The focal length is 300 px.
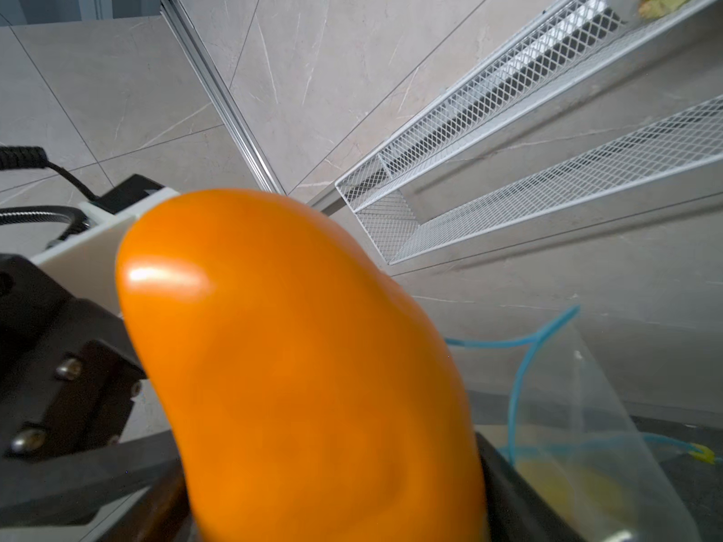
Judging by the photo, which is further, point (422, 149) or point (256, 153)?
point (256, 153)

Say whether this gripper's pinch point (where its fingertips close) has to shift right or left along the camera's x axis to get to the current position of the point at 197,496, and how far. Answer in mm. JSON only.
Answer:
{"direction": "left", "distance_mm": 31}

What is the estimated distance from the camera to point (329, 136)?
1.780ft

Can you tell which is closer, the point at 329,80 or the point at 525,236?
the point at 525,236

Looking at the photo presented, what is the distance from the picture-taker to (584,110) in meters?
0.307

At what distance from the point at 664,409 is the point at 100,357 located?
0.540 metres

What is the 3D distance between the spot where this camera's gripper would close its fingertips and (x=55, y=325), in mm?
113

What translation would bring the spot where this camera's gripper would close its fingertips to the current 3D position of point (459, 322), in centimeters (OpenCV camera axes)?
(17.7, 3.5, 45.3)

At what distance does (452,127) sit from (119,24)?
681mm

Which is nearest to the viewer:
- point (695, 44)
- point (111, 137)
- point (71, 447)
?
point (71, 447)

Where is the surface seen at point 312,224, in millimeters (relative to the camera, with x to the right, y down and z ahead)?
(-11, -10, 66)

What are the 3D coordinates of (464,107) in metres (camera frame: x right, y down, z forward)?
(0.115, -0.172, 0.348)

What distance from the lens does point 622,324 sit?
0.375 metres

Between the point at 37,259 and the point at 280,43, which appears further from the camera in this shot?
the point at 280,43

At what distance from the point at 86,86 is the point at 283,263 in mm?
745

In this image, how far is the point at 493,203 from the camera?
13.86 inches

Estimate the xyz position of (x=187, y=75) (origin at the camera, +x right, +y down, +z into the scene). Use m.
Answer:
(-0.378, -0.396, 0.641)

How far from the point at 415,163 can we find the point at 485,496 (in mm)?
388

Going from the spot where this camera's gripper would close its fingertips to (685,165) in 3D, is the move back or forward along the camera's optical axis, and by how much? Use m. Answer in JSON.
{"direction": "forward", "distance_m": 0.106}

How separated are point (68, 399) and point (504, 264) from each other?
45.9 cm

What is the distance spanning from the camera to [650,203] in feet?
1.018

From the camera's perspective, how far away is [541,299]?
0.428 meters

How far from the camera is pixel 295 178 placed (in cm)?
66.4

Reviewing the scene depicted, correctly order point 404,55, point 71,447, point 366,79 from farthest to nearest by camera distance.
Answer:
point 366,79
point 404,55
point 71,447

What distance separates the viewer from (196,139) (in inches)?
25.06

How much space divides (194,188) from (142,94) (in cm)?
19.1

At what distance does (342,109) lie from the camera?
0.494 m
